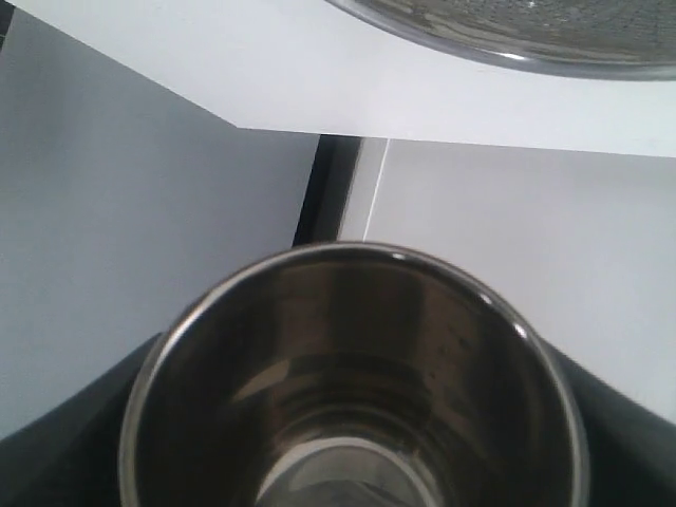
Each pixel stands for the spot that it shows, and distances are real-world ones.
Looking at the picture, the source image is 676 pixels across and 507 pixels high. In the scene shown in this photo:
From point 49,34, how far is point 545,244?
748 millimetres

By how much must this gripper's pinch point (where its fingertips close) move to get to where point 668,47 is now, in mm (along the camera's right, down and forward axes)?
(107, -92, 53)

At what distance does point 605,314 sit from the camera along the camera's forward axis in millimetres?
781

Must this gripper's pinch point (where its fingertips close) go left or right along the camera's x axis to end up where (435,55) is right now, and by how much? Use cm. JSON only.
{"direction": "right", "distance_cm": 6.1}

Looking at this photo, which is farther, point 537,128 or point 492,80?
point 537,128

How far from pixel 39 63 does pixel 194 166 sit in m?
0.249

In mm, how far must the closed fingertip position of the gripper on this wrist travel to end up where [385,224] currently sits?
894

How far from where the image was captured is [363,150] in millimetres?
1074

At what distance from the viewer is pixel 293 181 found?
98.4cm

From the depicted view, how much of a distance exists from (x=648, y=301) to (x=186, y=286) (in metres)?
0.685

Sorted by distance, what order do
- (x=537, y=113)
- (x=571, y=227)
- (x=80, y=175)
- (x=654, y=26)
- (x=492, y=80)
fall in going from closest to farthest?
(x=654, y=26) → (x=492, y=80) → (x=537, y=113) → (x=80, y=175) → (x=571, y=227)

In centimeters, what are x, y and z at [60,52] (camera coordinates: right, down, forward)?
(-30.9, -19.9, 58.9)

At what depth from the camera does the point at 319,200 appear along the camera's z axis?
3.542 feet

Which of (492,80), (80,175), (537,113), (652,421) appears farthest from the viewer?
(80,175)

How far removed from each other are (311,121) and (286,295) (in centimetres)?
45.2

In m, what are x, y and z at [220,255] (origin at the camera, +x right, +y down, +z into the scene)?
(-0.191, 0.041, 0.857)

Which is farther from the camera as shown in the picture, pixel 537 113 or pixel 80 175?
pixel 80 175

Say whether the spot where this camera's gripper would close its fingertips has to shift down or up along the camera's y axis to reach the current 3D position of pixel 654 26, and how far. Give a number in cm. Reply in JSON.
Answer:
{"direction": "up", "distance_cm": 10.0}

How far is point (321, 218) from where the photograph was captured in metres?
1.088

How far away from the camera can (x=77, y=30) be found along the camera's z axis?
43.7 cm

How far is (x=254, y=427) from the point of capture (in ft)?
0.367

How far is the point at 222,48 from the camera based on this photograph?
400 mm

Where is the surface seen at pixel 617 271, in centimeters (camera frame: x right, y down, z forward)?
(42.1, 6.3, 78.7)

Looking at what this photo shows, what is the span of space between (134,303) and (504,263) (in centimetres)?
58.5

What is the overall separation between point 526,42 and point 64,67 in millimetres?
564

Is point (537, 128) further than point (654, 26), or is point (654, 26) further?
point (537, 128)

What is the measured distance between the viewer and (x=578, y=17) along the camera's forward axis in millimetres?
191
